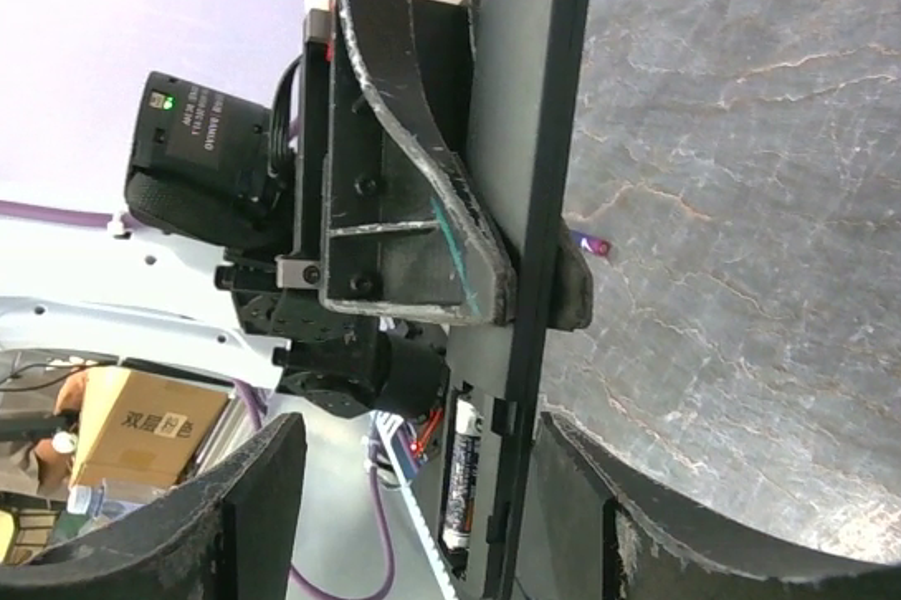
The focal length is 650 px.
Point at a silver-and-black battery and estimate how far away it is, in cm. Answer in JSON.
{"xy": [468, 420], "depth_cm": 16.7}
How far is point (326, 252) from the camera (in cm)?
19.7
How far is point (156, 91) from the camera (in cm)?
25.4
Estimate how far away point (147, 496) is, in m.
0.803
